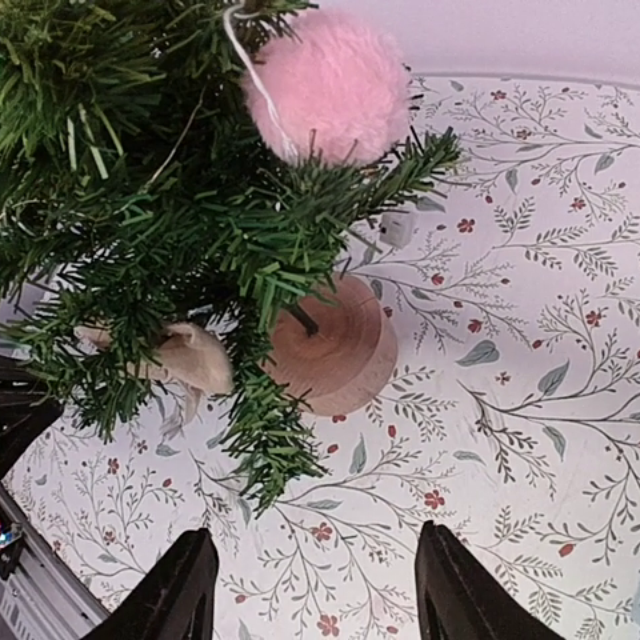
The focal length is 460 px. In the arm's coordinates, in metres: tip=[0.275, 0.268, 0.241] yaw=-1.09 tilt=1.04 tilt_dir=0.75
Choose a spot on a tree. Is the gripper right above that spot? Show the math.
Tree: pixel (87, 134)
Spot straight below the gripper: (452, 549)
Error right in the image: about -0.033 m
Error up in the image: about 0.092 m
Image right, in the arm's axes = (cos(yaw), sin(yaw)) = (cos(-1.09), sin(-1.09)) = (0.462, -0.887)
Image up, in the arm's axes = (-sin(yaw), cos(yaw)) = (0.887, 0.462)
Move = error right * image right + error up * image up = -0.033 * (0.462, -0.887) + 0.092 * (0.887, 0.462) = (0.066, 0.072) m
Goal = tip + move = (0.275, 0.268) + (0.066, 0.072) = (0.341, 0.340) m
Length of the move = sqrt(0.066^2 + 0.072^2) = 0.098 m
Lined up (within 0.02 m)? 0.098 >= 0.02, so no
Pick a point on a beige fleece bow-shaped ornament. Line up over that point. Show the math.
Beige fleece bow-shaped ornament: pixel (194, 360)
Spot straight below the gripper: (452, 549)
Error right in the image: about -0.082 m
Error up in the image: about 0.087 m
Image right, in the arm's axes = (cos(yaw), sin(yaw)) = (cos(-1.09), sin(-1.09)) = (0.462, -0.887)
Image up, in the arm's axes = (-sin(yaw), cos(yaw)) = (0.887, 0.462)
Move = error right * image right + error up * image up = -0.082 * (0.462, -0.887) + 0.087 * (0.887, 0.462) = (0.039, 0.113) m
Goal = tip + move = (0.275, 0.268) + (0.039, 0.113) = (0.314, 0.381) m
Length of the move = sqrt(0.039^2 + 0.113^2) = 0.120 m
Already lined up (within 0.02 m)? 0.120 >= 0.02, so no
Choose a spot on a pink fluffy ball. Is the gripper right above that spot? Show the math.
Pink fluffy ball: pixel (336, 79)
Spot straight below the gripper: (452, 549)
Error right in the image: about 0.024 m (measured parallel to the ground, though from here the point appears left of the landing spot)
Error up in the image: about 0.125 m
Image right, in the arm's axes = (cos(yaw), sin(yaw)) = (cos(-1.09), sin(-1.09)) = (0.462, -0.887)
Image up, in the arm's axes = (-sin(yaw), cos(yaw)) = (0.887, 0.462)
Move = error right * image right + error up * image up = 0.024 * (0.462, -0.887) + 0.125 * (0.887, 0.462) = (0.122, 0.036) m
Goal = tip + move = (0.275, 0.268) + (0.122, 0.036) = (0.397, 0.304) m
Length of the move = sqrt(0.122^2 + 0.036^2) = 0.127 m
Lined up (within 0.02 m)? 0.127 >= 0.02, so no
